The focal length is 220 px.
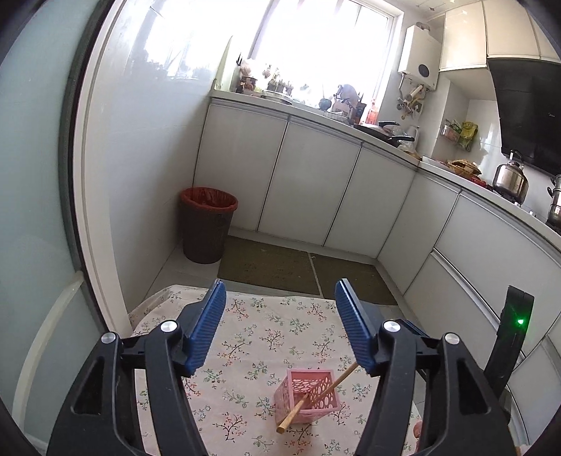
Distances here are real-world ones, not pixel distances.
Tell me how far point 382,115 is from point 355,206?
90.5 centimetres

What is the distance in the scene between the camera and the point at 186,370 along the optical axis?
0.063 m

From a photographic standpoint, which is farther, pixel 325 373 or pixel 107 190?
pixel 325 373

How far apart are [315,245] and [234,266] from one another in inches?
20.68

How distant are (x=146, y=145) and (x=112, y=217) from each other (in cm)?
22.5

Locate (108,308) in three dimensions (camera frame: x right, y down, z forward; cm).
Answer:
(-29.1, 13.5, 26.7)

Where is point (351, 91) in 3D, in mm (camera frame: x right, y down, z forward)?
(466, -903, 1195)

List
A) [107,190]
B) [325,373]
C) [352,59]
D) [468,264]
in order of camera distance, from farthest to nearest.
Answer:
[352,59] → [468,264] → [325,373] → [107,190]

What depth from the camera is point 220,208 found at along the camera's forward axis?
2.869 feet

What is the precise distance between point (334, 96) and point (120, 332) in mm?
1706

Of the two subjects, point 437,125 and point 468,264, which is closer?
point 468,264

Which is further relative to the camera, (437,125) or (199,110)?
(437,125)

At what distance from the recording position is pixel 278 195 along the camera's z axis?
3.787 feet

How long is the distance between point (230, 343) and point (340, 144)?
39.85 inches

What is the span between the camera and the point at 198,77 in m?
0.662

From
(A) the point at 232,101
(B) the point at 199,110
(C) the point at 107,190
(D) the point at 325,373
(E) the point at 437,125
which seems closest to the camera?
(C) the point at 107,190

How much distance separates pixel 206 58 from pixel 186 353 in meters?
0.956

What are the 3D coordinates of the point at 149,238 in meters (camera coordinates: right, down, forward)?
(-0.469, 0.037, 0.689)

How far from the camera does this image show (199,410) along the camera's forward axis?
0.251 m

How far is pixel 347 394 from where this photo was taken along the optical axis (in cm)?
34.0

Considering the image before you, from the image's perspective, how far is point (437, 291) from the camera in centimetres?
80.1

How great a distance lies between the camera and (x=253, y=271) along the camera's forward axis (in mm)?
1059

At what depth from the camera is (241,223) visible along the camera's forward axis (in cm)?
122.3
